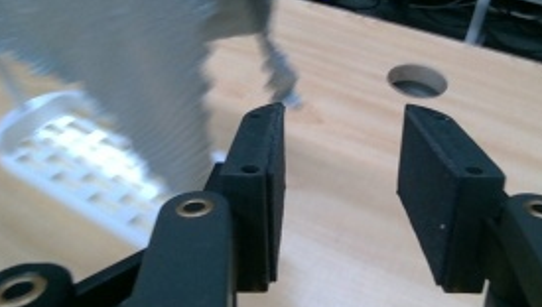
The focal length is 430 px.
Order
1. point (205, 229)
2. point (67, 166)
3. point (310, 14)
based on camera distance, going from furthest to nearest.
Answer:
1. point (310, 14)
2. point (67, 166)
3. point (205, 229)

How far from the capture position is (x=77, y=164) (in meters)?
0.271

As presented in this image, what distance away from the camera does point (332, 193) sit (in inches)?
10.37

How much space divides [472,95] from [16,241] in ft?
1.067

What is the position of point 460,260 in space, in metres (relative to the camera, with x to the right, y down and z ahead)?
(0.035, 0.020, 0.077)

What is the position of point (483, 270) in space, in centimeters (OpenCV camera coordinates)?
(3.8, 2.1, 7.4)

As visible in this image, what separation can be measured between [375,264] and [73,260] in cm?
15.9

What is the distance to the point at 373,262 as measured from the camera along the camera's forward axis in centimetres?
22.8

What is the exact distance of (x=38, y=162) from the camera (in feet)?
0.899

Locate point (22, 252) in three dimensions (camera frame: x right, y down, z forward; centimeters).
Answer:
(-13.2, 5.3, 24.4)

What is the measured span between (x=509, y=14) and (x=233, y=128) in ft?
6.040

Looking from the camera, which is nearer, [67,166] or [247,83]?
[67,166]

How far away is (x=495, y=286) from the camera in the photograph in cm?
7.0

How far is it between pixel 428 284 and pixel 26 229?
0.728ft

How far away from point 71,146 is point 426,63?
0.936ft

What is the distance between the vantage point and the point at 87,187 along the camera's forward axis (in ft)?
0.847

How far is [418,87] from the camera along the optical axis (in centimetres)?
35.6

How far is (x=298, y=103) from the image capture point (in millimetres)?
326

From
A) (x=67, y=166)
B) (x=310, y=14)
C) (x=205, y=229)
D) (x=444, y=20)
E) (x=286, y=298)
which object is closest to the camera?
(x=205, y=229)

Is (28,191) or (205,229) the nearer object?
(205,229)

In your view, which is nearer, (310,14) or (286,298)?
(286,298)

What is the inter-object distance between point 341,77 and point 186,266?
12.25 inches

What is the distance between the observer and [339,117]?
1.036 ft
